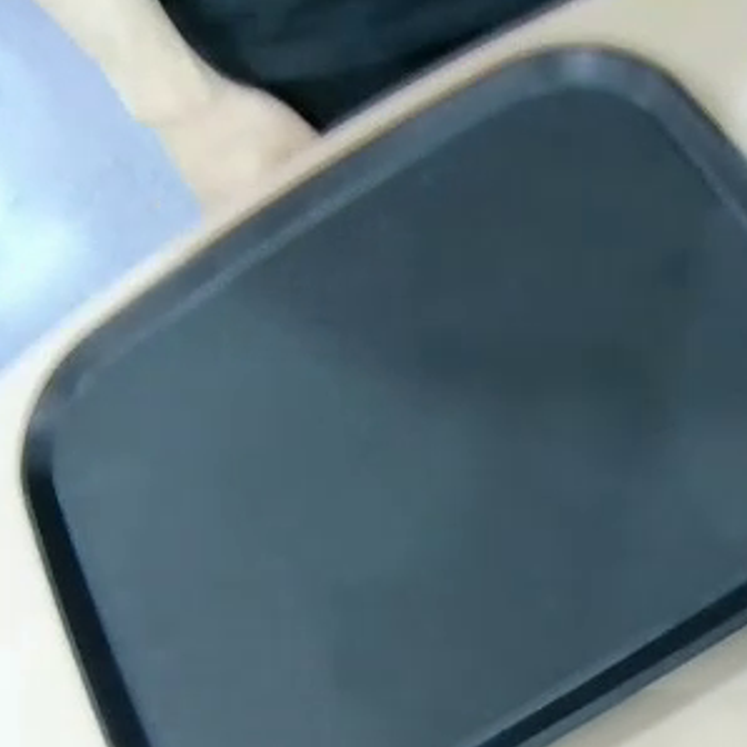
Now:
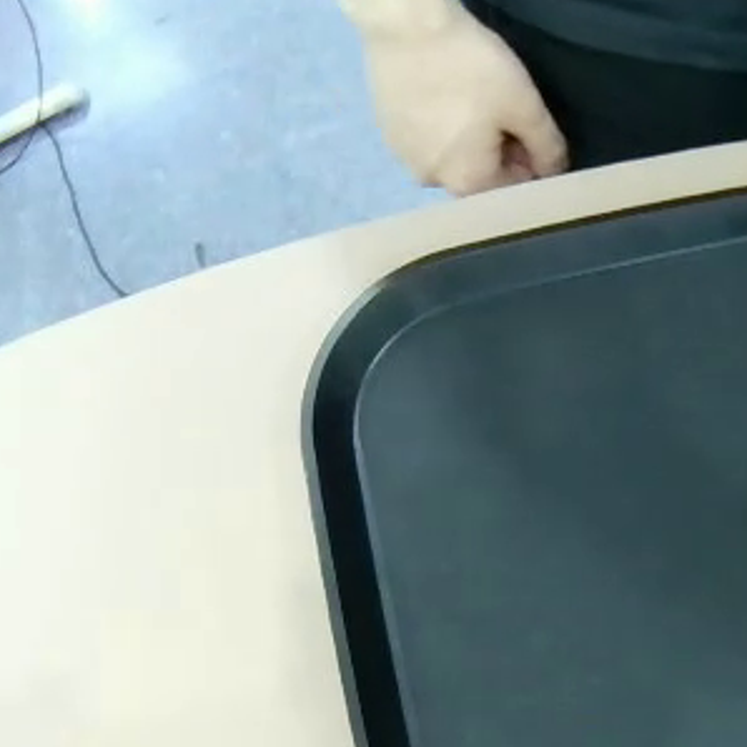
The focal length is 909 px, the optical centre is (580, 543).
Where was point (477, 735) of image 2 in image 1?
[162, 643]
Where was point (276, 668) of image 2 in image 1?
[47, 643]
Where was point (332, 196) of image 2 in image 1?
hidden
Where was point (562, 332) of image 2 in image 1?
[170, 353]
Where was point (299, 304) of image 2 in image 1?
[21, 401]
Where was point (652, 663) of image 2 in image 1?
[258, 555]
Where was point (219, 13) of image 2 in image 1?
[58, 182]
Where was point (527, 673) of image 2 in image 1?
[183, 590]
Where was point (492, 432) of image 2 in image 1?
[137, 438]
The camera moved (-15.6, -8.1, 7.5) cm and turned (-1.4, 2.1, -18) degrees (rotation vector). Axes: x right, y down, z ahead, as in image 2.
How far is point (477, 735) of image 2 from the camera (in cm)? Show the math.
Same point in image 1: (162, 643)
Lens distortion: too large to triangulate
Depth by eye ≈ 26.4 cm
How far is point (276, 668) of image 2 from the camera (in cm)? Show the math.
Same point in image 1: (47, 643)
Lens distortion: too large to triangulate
Depth by eye ≈ 27.4 cm
